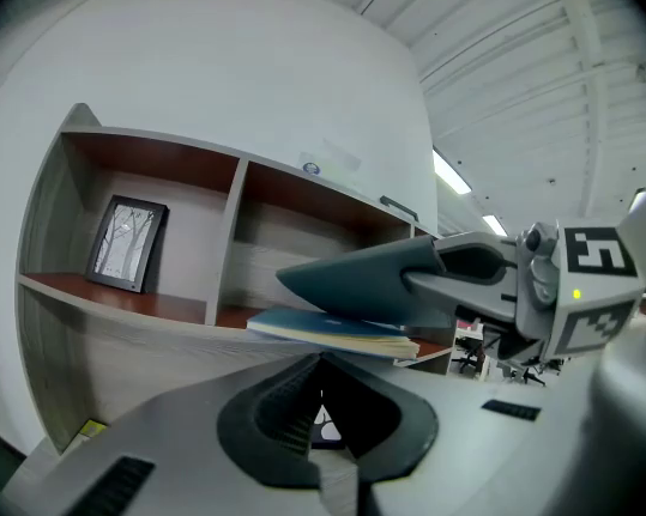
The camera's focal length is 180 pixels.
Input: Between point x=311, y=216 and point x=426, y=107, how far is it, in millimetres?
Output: It's about 941 mm.
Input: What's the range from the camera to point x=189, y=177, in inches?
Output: 9.7 in or so.
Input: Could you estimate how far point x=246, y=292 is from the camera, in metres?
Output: 0.313 m, roughly.
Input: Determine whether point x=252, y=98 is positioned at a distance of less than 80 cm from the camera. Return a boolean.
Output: True
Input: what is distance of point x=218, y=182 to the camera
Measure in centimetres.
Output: Depth: 26.2 cm.
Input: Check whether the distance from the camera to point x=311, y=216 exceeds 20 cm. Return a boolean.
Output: True
